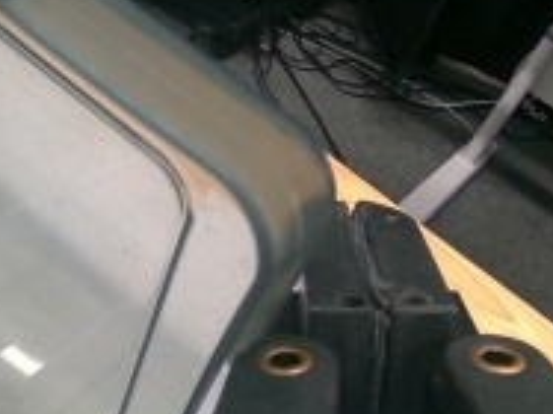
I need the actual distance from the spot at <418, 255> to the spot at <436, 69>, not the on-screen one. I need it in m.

1.86 m

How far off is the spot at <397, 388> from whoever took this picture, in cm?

8 cm

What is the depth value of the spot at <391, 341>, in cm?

8 cm

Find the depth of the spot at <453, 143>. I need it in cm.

169 cm

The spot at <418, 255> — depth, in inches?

4 in

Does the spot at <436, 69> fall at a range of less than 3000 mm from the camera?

Yes

